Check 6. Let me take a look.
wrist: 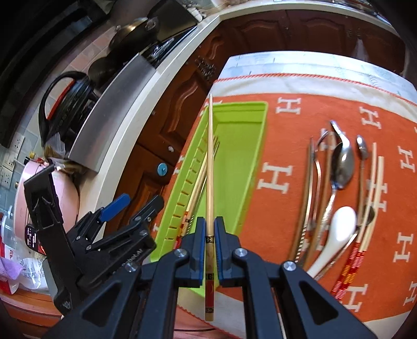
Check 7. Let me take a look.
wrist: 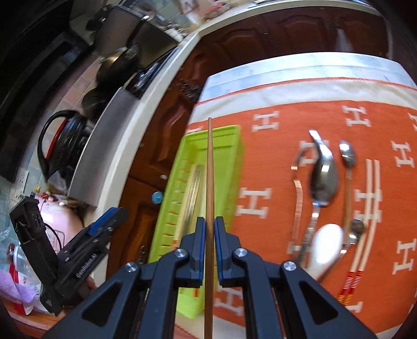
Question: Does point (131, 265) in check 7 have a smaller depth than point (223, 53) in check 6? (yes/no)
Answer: Yes

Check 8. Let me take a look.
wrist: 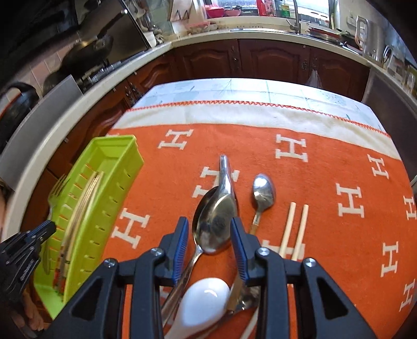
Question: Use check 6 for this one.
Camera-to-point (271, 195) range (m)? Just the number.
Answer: 0.218

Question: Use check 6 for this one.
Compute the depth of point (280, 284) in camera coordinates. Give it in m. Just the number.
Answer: 0.063

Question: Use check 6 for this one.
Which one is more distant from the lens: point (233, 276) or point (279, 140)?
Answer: point (279, 140)

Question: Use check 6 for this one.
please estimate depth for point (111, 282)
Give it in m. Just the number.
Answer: 0.053

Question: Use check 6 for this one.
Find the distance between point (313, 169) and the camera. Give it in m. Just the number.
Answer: 0.197

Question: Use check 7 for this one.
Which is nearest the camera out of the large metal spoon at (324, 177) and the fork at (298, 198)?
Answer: large metal spoon

